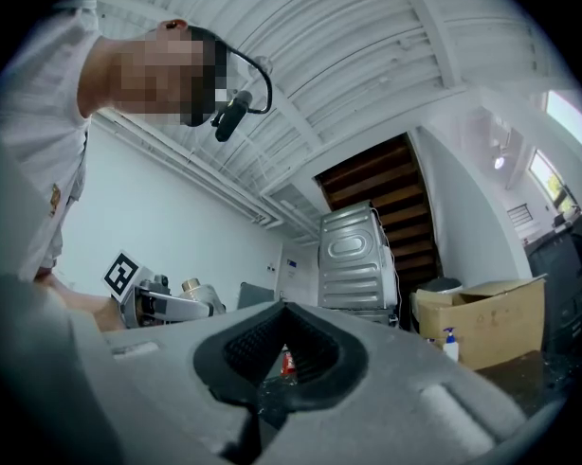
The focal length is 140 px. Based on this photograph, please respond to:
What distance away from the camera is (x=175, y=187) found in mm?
1662

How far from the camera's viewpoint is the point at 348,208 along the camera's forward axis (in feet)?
3.995

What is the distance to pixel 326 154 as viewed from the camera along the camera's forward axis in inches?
58.19

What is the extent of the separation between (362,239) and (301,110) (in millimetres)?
1470

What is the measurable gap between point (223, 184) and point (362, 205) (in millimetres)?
1879

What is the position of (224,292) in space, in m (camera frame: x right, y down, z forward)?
(-0.941, 0.852, 1.836)

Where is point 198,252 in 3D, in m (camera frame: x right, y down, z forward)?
(-1.250, 0.277, 1.729)

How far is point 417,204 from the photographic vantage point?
1529 millimetres

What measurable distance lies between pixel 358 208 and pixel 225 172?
2021 mm

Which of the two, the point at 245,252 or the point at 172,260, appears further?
the point at 245,252

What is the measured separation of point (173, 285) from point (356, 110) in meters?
2.898

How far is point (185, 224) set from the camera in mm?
1679

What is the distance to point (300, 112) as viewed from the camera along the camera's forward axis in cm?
129.5

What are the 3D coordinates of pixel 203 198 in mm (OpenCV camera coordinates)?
(-1354, -524, 1967)

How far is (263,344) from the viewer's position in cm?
7.9

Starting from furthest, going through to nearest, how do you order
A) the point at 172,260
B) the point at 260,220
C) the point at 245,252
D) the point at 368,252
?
the point at 260,220 → the point at 245,252 → the point at 172,260 → the point at 368,252

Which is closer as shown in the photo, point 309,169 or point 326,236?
point 326,236

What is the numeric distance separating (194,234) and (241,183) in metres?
1.114

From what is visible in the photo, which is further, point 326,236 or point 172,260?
point 172,260

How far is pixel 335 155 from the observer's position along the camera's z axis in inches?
58.15

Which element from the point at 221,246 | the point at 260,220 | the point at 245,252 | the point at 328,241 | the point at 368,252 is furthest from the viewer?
the point at 260,220

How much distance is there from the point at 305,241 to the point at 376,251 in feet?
8.014

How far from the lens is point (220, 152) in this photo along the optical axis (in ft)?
5.756
